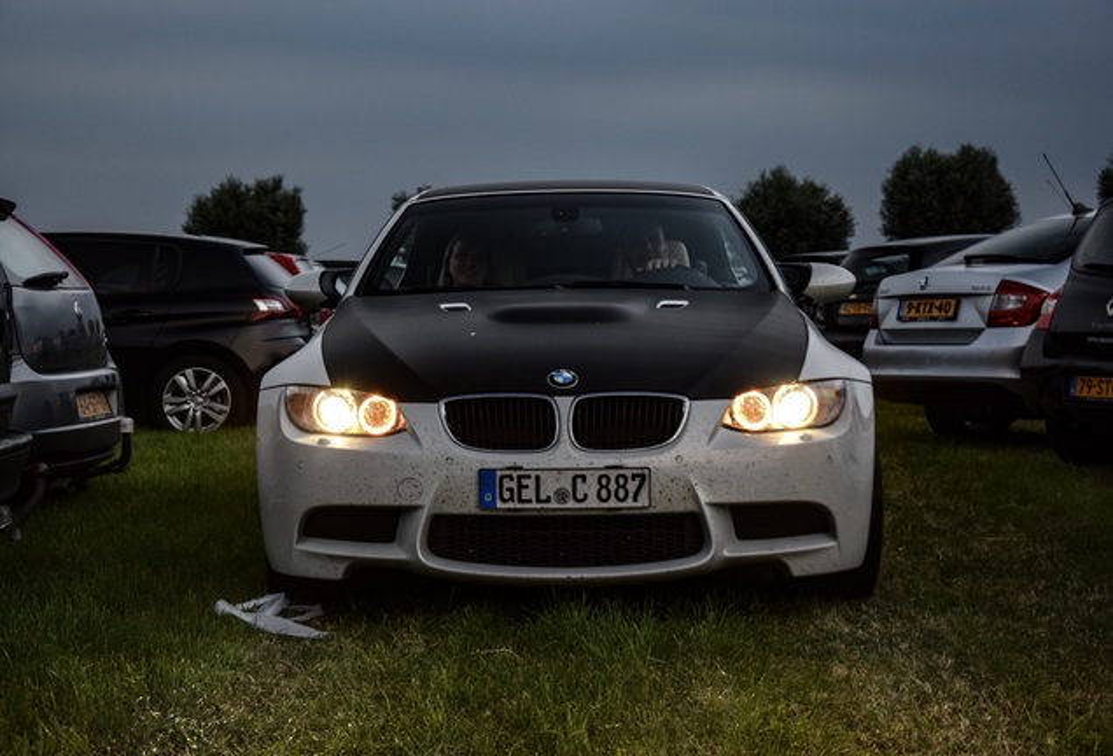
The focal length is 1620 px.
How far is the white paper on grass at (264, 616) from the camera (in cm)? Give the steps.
Edge pixels: (214, 610), (328, 633)
True size ≈ 38.5 cm
Size in pixels = √((328 − 214)² + (633 − 610)²) = 116 px
Depth = focal length × true size ÷ size in pixels = 1620 × 38.5 ÷ 116 = 537.7 cm
